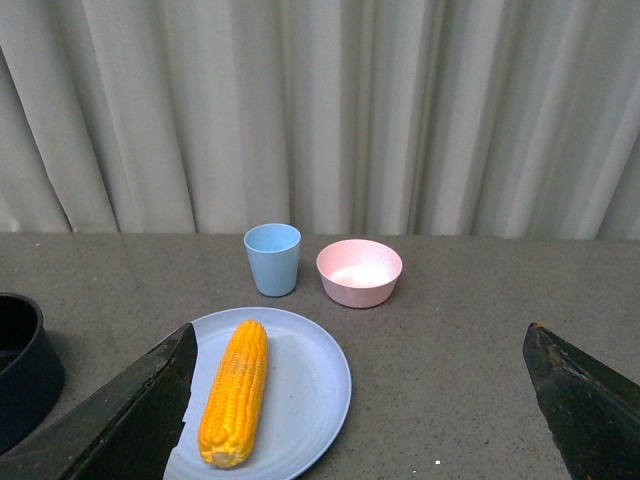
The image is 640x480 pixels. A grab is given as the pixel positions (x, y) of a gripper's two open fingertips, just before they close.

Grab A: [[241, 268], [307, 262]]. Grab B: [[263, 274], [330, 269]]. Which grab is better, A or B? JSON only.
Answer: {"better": "A", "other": "slips"}

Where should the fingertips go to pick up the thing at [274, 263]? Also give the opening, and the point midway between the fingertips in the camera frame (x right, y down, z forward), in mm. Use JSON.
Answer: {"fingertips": [[243, 268], [305, 262]], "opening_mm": 84, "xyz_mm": [-61, 27, 537]}

